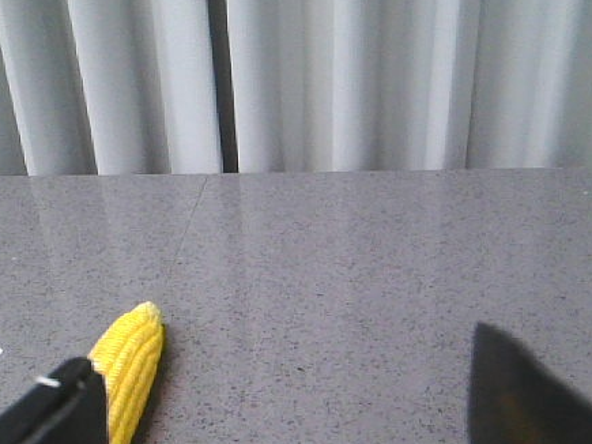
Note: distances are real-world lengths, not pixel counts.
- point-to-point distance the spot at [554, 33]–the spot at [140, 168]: 508 millimeters
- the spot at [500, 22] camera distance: 746 millimeters
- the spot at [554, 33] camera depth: 737 millimeters
